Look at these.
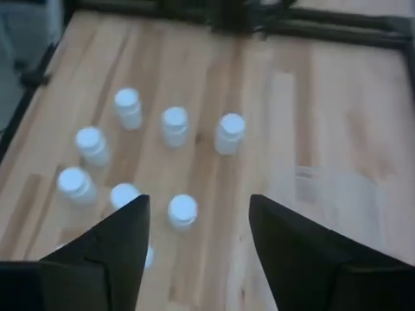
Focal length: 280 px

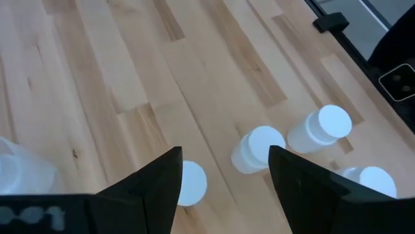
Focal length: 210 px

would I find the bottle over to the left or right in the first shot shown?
left
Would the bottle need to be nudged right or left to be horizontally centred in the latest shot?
left
